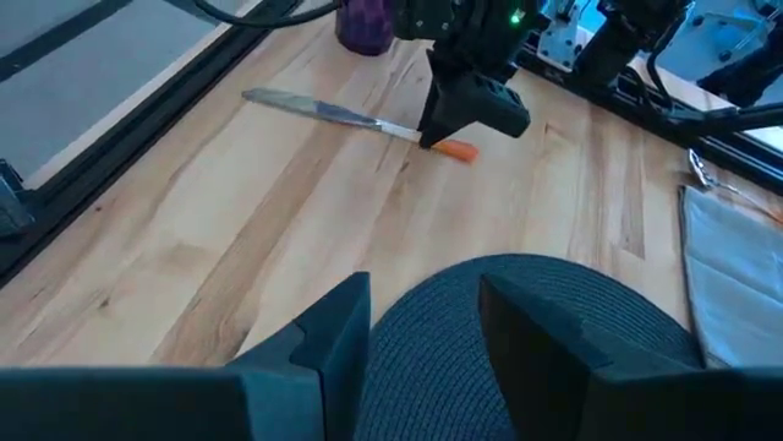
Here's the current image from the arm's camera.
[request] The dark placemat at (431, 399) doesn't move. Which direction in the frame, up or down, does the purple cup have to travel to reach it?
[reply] down
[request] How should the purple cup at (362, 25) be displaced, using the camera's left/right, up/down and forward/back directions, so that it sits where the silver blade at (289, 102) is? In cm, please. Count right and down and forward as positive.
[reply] (-6.3, 8.7, -3.5)
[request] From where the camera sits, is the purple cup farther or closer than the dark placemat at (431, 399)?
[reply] farther
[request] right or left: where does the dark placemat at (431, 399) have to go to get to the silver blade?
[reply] left
